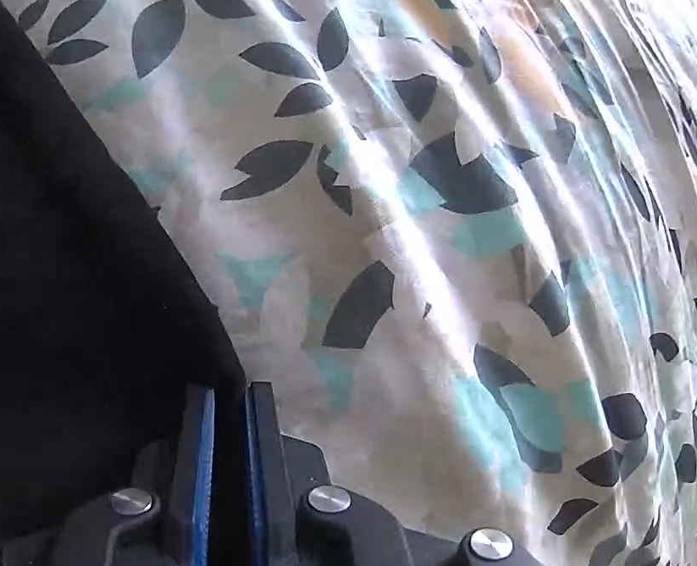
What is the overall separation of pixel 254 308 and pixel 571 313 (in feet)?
0.40

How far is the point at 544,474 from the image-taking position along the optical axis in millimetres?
165

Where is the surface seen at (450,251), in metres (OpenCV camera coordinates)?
(0.031, -0.009, 0.155)

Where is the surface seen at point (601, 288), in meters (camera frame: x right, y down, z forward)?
(0.105, 0.003, 0.196)

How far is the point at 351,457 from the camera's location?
0.13 meters

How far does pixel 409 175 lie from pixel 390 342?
49mm

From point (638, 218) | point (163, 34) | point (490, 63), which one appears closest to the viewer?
point (163, 34)

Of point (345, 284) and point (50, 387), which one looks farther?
point (345, 284)

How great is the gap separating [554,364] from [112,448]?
143 mm

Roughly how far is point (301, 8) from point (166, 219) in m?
0.08

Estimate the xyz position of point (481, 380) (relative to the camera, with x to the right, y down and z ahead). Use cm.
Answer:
(4.1, 2.9, 15.4)

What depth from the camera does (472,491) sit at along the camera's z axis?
148 millimetres

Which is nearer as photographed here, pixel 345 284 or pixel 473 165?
pixel 345 284

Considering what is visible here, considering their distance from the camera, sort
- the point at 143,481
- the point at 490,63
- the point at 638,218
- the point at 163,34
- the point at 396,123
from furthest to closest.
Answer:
the point at 638,218
the point at 490,63
the point at 396,123
the point at 163,34
the point at 143,481

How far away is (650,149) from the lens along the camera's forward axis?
9.80 inches

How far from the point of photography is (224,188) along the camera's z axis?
123mm

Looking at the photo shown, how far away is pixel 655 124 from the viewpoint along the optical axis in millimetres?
262

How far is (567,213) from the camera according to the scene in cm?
19.1

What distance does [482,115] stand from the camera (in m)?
0.17

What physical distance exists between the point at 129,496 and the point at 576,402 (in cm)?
15.9

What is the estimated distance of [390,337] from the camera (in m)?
0.14

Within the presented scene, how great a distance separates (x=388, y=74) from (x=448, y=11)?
5.3 cm

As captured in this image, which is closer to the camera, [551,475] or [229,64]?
[229,64]
